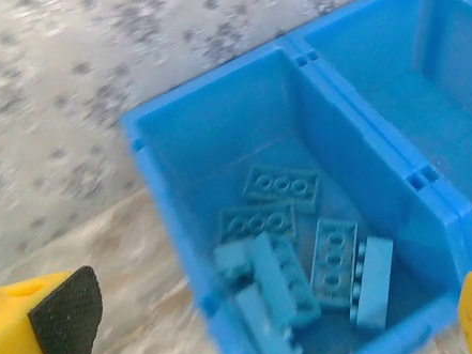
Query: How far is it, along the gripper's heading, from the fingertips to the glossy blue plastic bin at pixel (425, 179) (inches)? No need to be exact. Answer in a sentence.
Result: In the gripper's forward direction, the gap from the tips to the glossy blue plastic bin at pixel (425, 179) measures 6in.
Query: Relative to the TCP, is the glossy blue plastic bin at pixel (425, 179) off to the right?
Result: Yes.
